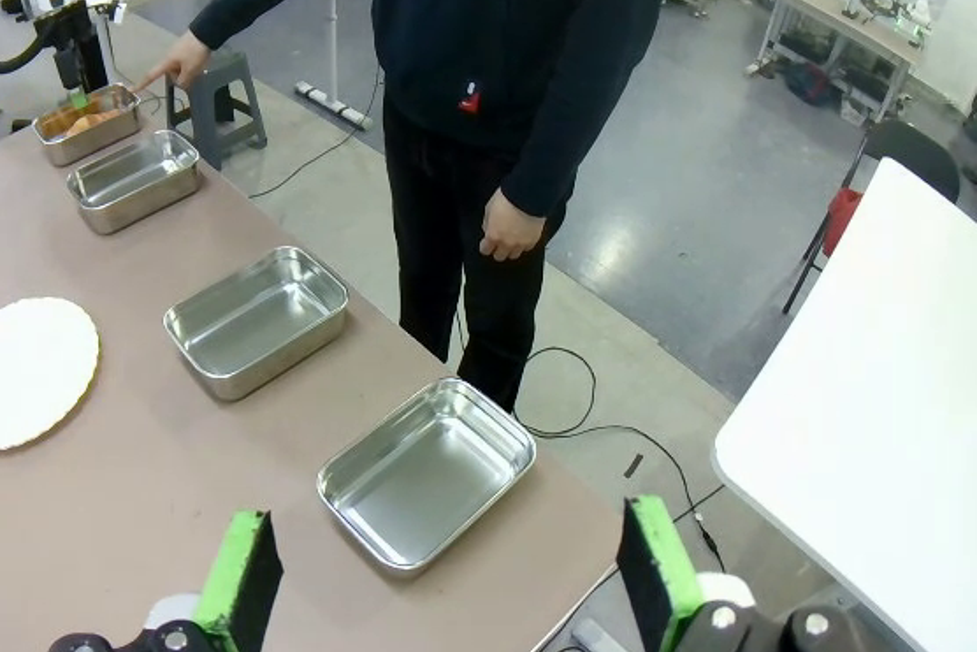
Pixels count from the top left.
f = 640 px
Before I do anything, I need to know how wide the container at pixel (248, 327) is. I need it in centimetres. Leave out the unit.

19

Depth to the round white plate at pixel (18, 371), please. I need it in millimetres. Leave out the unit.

650

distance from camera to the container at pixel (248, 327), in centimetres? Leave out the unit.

72

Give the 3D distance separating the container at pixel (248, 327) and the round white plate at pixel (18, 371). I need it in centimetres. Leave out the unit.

29

